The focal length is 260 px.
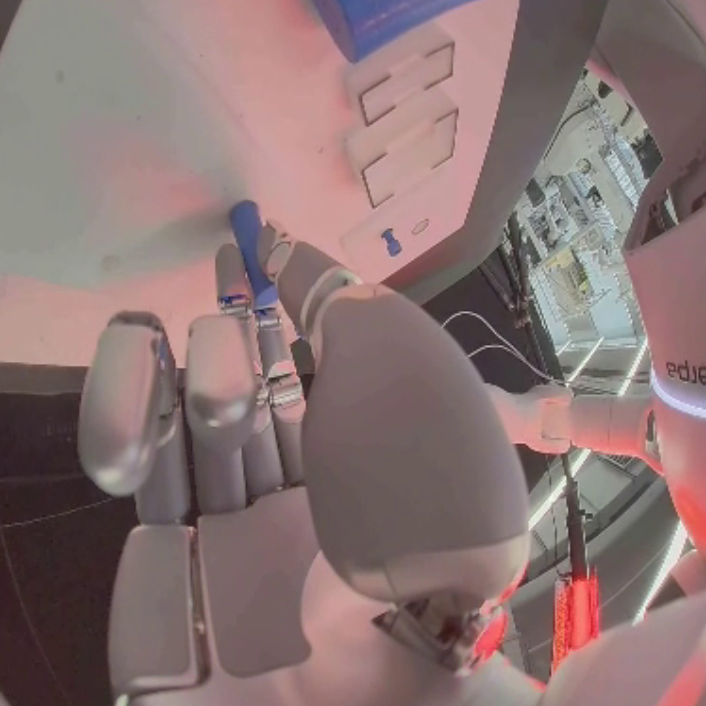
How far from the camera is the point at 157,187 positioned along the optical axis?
0.089 m

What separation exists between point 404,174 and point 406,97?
47 millimetres

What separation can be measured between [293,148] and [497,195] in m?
0.336

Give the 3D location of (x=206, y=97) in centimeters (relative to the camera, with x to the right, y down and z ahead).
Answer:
(-5.7, -8.2, 7.0)

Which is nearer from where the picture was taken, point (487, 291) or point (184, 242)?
point (184, 242)

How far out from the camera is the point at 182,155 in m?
0.085

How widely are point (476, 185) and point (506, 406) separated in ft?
1.032

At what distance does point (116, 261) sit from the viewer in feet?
0.340

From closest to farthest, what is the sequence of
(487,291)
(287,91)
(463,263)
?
1. (287,91)
2. (463,263)
3. (487,291)

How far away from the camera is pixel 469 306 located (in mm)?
759

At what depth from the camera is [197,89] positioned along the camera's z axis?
65 mm

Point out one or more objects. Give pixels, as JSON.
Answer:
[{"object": "board", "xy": [95, 129]}, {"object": "peg", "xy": [248, 250]}]

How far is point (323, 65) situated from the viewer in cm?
8.4

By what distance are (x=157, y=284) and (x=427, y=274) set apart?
45.5cm

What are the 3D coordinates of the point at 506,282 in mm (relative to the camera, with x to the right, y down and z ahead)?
(494, -173, 726)

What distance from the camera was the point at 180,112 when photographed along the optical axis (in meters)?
0.069

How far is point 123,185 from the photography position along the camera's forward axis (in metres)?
0.076

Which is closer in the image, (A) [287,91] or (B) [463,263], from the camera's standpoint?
(A) [287,91]
